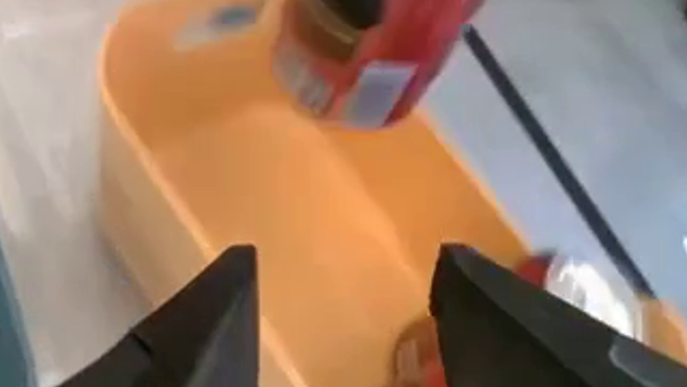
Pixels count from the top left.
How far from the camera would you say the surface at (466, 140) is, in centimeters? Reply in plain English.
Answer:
Looks like 177.5 cm.
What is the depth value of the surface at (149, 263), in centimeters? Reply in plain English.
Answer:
About 30.9 cm.
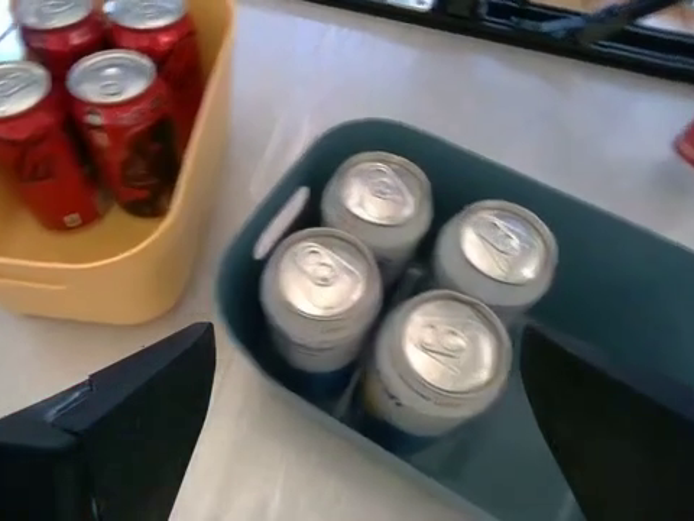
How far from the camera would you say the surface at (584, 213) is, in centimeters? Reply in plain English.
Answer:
Looks like 29.7 cm.
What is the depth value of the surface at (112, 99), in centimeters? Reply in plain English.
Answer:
About 28.8 cm.
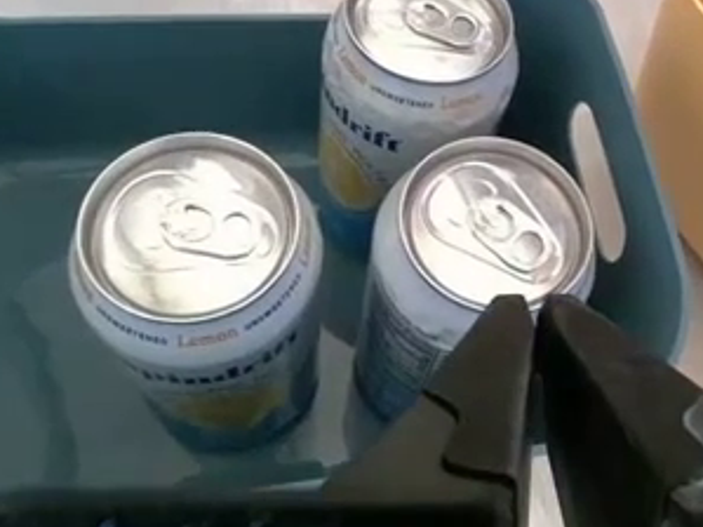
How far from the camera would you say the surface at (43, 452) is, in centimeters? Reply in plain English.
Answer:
Looks like 30.1 cm.
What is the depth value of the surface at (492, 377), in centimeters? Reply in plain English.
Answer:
About 7.9 cm.
